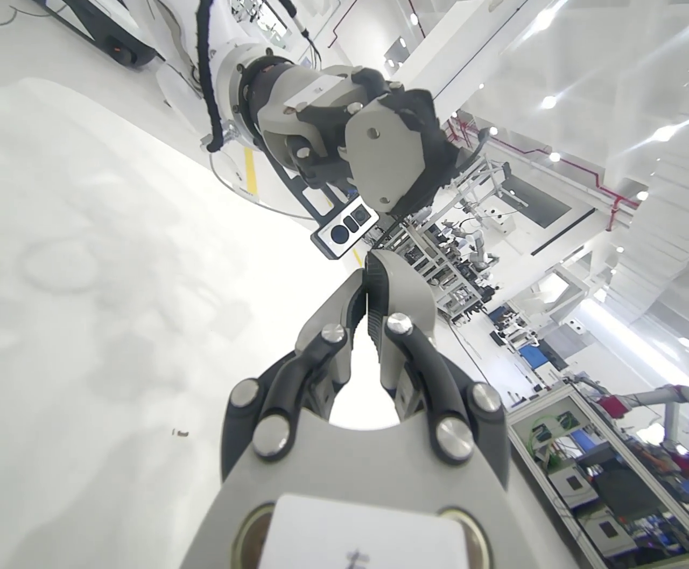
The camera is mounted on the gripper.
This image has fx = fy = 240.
camera depth of the small dark fragment seen at (180, 433) ... 0.2 metres.
camera-to-spot at (209, 279) distance ... 0.3 metres.
depth reading for the spot at (552, 74) ... 4.7 metres.
